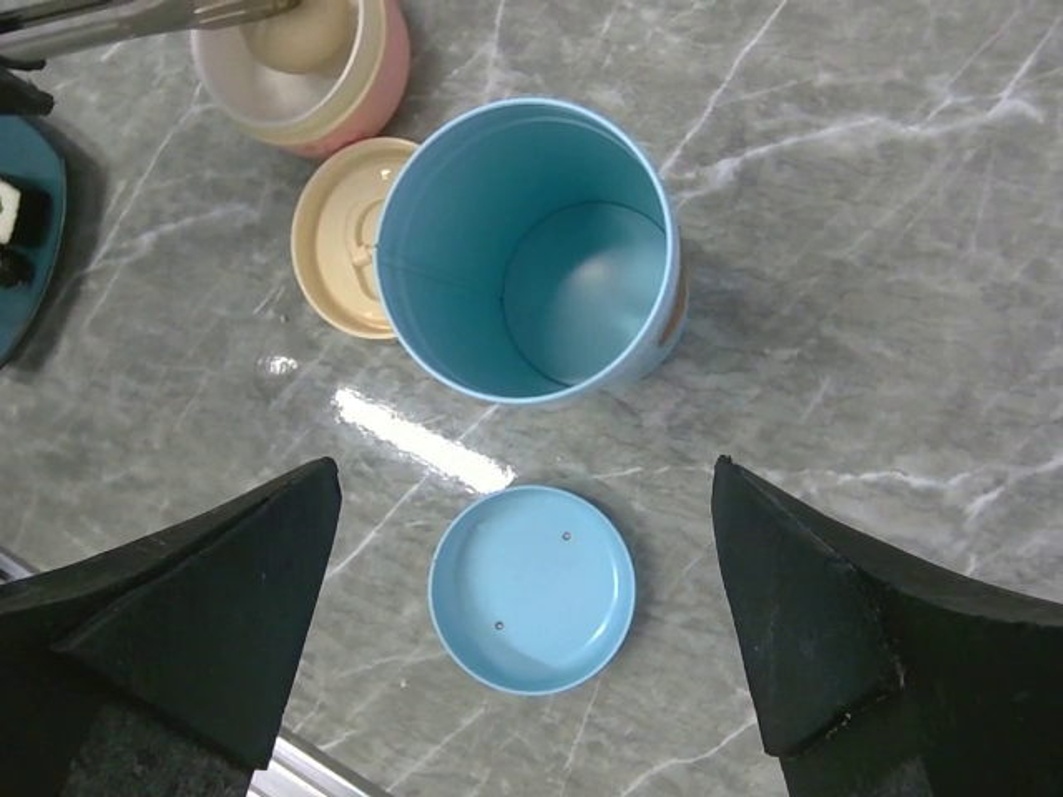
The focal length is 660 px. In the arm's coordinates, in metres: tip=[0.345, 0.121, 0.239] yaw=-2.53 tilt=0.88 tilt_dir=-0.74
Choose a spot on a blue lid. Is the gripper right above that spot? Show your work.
Blue lid: at (533, 573)
Spot straight below the gripper: (640, 418)
Offset right in the picture ~ -0.060 m
Offset up in the picture ~ -0.090 m
Picture right, in the arm's axes = (cos(yaw), sin(yaw)) = (cos(-2.53), sin(-2.53)) = (-0.819, -0.574)
Picture up, in the arm's axes = (-sin(yaw), cos(yaw)) = (0.574, -0.819)
Move = offset right * picture right + offset up * picture up = -0.060 * (-0.819, -0.574) + (-0.090) * (0.574, -0.819) = (-0.003, 0.108) m
New position = tip + move = (0.345, 0.121) + (-0.003, 0.108) = (0.342, 0.229) m
Length of the move = sqrt((-0.003)**2 + 0.108**2) = 0.108 m
Lined up (within 0.02 m)? 0.108 >= 0.02, so no
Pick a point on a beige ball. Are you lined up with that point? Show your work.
Beige ball: at (301, 40)
Spot straight below the gripper: (640, 418)
Offset right in the picture ~ -0.178 m
Offset up in the picture ~ 0.208 m
Picture right, in the arm's axes = (cos(yaw), sin(yaw)) = (cos(-2.53), sin(-2.53)) = (-0.819, -0.574)
Picture up, in the arm's axes = (-sin(yaw), cos(yaw)) = (0.574, -0.819)
Move = offset right * picture right + offset up * picture up = -0.178 * (-0.819, -0.574) + 0.208 * (0.574, -0.819) = (0.265, -0.068) m
New position = tip + move = (0.345, 0.121) + (0.265, -0.068) = (0.610, 0.053) m
Length of the move = sqrt(0.265**2 + (-0.068)**2) = 0.274 m
Lined up (within 0.02 m)? 0.274 >= 0.02, so no
